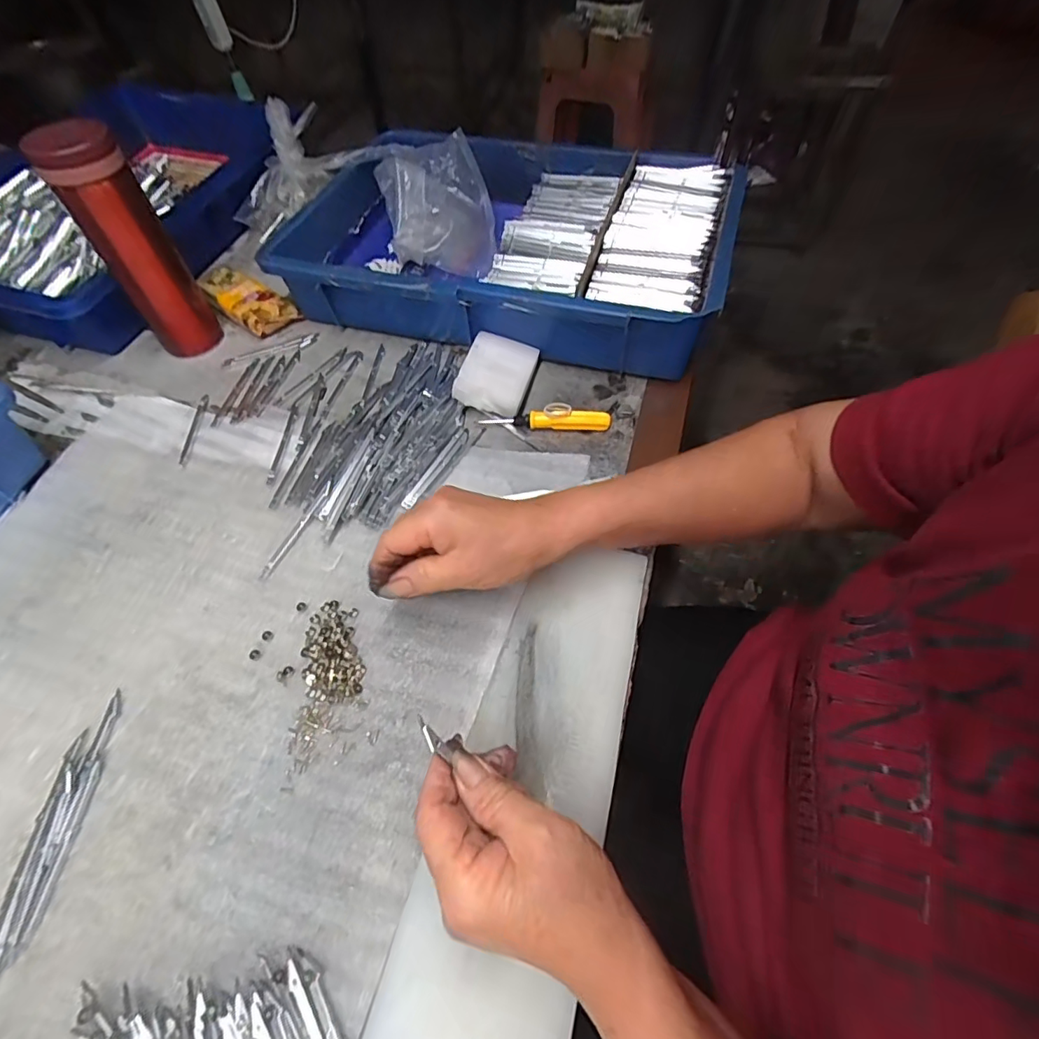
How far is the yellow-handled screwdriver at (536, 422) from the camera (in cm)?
45.6
